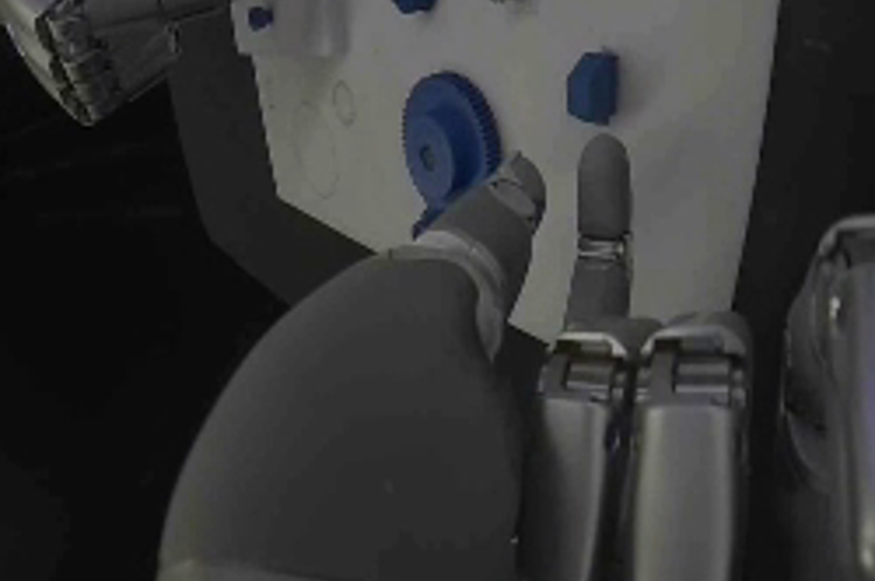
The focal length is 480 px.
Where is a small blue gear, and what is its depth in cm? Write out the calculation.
Position in the image: (453, 145)
Opposite edges: (408, 156), (493, 113)
Span in the image = sqrt((493 - 408)^2 + (156 - 113)^2) = 95 px
True span: about 4.5 cm
Distance = focal length * true span / span in the image = 480 * 4.5 / 95 = 22.7 cm
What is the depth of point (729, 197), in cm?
15.7
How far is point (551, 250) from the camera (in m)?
0.214
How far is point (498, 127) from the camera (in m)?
0.211
